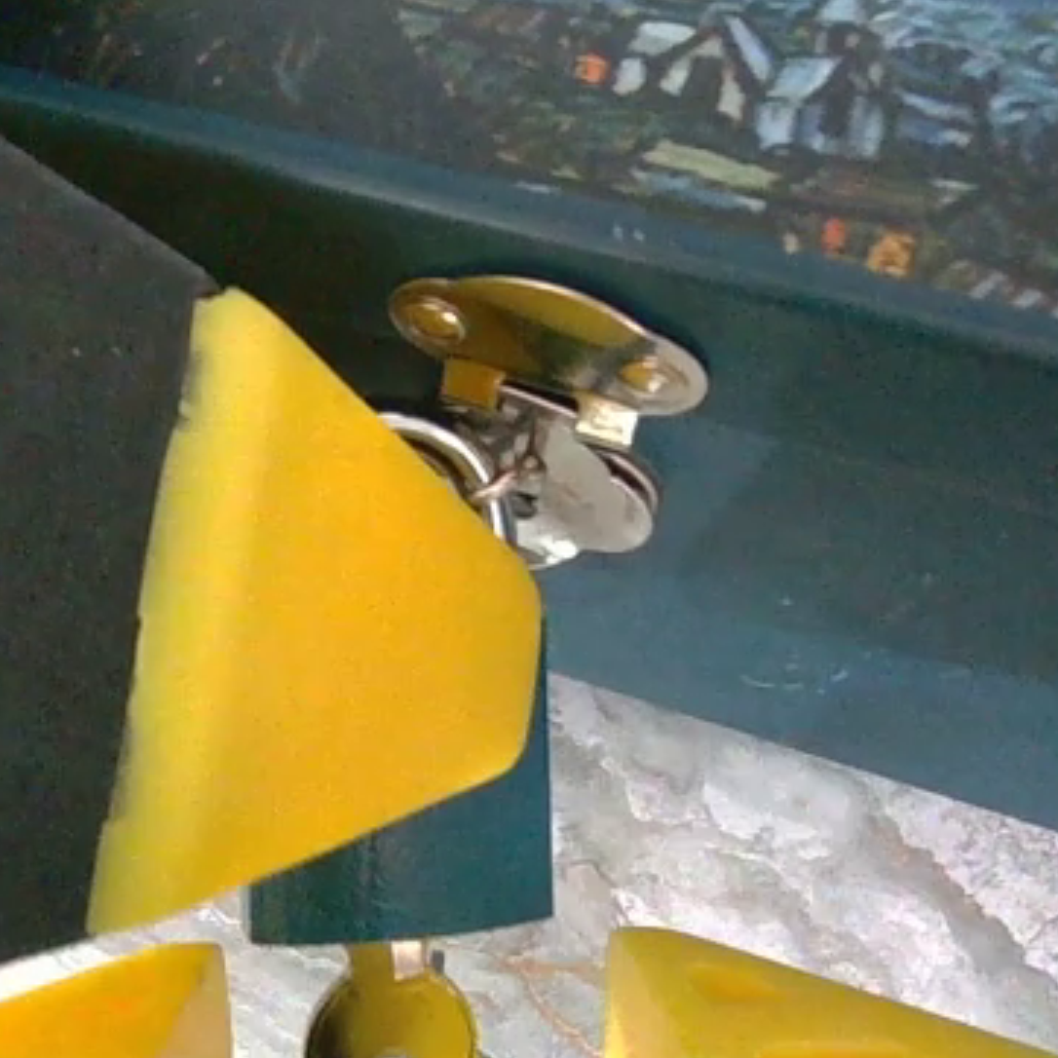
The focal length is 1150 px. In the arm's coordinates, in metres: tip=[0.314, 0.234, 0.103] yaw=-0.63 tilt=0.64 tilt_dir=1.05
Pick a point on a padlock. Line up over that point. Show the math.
Padlock: pixel (407, 875)
Where the gripper would land: (417, 991)
Error right in the picture ≈ 0.000 m
Error up in the picture ≈ 0.010 m
Picture right, in the arm's axes = (cos(yaw), sin(yaw)) = (cos(-0.63), sin(-0.63)) = (0.808, -0.589)
Picture up, in the arm's axes = (-sin(yaw), cos(yaw)) = (0.589, 0.808)
Move = error right × picture right + error up × picture up = 0.000 × (0.808, -0.589) + 0.010 × (0.589, 0.808) = (0.006, 0.008) m
New position = tip + move = (0.314, 0.234) + (0.006, 0.008) = (0.320, 0.242) m
Distance to move = √(0.006² + 0.008²) = 0.010 m
Lined up before the move (within 0.02 m)? 0.010 < 0.02, so yes
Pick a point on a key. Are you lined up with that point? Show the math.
Key: pixel (387, 1041)
Where the gripper would land: (417, 991)
Error right in the picture ≈ -0.003 m
Error up in the picture ≈ -0.003 m
Picture right, in the arm's axes = (cos(yaw), sin(yaw)) = (cos(-0.63), sin(-0.63)) = (0.808, -0.589)
Picture up, in the arm's axes = (-sin(yaw), cos(yaw)) = (0.589, 0.808)
Move = error right × picture right + error up × picture up = -0.003 × (0.808, -0.589) + (-0.003) × (0.589, 0.808) = (-0.004, -0.001) m
New position = tip + move = (0.314, 0.234) + (-0.004, -0.001) = (0.310, 0.233) m
Distance to move = √((-0.004)² + (-0.001)²) = 0.004 m
Lined up (within 0.02 m)? 0.004 < 0.02, so yes
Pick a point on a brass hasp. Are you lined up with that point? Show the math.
Brass hasp: pixel (547, 352)
Where the gripper would land: (417, 991)
Error right in the picture ≈ 0.012 m
Error up in the picture ≈ 0.050 m
Picture right, in the arm's axes = (cos(yaw), sin(yaw)) = (cos(-0.63), sin(-0.63)) = (0.808, -0.589)
Picture up, in the arm's axes = (-sin(yaw), cos(yaw)) = (0.589, 0.808)
Move = error right × picture right + error up × picture up = 0.012 × (0.808, -0.589) + 0.050 × (0.589, 0.808) = (0.039, 0.033) m
New position = tip + move = (0.314, 0.234) + (0.039, 0.033) = (0.353, 0.267) m
Distance to move = √(0.039² + 0.033²) = 0.051 m
Lined up (within 0.02 m)? 0.051 ≥ 0.02, so no
